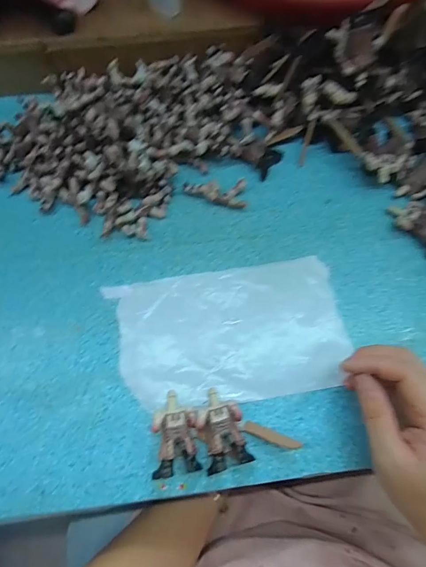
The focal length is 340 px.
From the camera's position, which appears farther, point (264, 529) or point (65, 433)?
point (264, 529)

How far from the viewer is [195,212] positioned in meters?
0.346

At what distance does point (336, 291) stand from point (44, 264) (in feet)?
0.905

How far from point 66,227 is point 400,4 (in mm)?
376

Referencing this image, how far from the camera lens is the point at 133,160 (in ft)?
1.004

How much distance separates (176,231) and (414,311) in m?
0.234

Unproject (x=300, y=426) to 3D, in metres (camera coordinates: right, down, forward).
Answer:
(0.072, 0.117, 0.282)

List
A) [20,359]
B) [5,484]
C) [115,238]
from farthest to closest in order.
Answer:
[115,238] → [20,359] → [5,484]

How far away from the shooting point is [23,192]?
346 mm

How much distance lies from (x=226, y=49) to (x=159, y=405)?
36.5cm

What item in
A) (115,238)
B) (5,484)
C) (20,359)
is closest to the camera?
(5,484)

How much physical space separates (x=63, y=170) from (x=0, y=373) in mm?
195

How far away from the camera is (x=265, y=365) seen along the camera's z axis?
11.68 inches

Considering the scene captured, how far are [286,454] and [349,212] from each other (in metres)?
0.233

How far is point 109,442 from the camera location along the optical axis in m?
0.275

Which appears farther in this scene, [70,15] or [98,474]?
[70,15]

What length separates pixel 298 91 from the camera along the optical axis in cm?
35.3

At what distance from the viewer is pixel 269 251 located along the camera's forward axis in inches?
13.13

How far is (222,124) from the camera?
0.348 m

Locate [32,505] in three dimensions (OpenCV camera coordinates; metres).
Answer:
(-0.136, 0.167, 0.259)

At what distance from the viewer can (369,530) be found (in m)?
0.337

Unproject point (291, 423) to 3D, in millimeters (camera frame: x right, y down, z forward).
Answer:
(64, 115, 283)

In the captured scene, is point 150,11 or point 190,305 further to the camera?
point 150,11
